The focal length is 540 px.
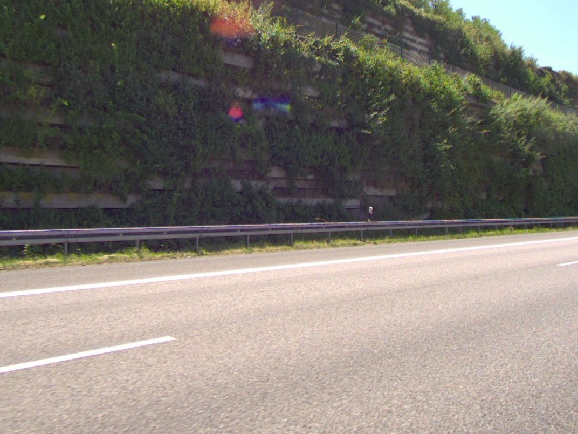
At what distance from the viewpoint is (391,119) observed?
28.1 m

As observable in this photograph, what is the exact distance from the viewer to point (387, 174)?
29.2 meters

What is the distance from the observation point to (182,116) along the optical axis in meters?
18.5

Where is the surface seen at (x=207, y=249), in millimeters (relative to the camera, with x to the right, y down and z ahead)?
(-2542, 956, 16476)

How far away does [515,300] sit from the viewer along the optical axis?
8.68m

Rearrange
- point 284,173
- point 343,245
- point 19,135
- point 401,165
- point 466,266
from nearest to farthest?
point 466,266 → point 19,135 → point 343,245 → point 284,173 → point 401,165

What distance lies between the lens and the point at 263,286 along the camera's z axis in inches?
367

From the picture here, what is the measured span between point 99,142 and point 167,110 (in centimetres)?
287

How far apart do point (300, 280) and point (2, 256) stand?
7.90m

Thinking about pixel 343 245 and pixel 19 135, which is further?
pixel 343 245

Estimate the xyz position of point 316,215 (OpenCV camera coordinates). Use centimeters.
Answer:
(110, -6, 2287)

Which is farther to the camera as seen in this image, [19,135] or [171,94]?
[171,94]

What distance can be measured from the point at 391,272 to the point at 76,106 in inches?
416

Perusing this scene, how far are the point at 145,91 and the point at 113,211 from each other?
406 cm

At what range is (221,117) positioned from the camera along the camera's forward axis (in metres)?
19.7

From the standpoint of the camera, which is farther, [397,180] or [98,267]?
[397,180]

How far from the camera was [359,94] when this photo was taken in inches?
1050

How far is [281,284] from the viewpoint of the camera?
962 cm

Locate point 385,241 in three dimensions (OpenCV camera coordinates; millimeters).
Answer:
(3639, 881, 20903)

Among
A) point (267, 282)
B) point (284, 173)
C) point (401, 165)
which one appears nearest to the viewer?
point (267, 282)

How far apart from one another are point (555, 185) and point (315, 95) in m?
26.7

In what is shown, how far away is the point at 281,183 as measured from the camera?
76.5 ft

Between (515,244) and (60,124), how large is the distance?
16.3m
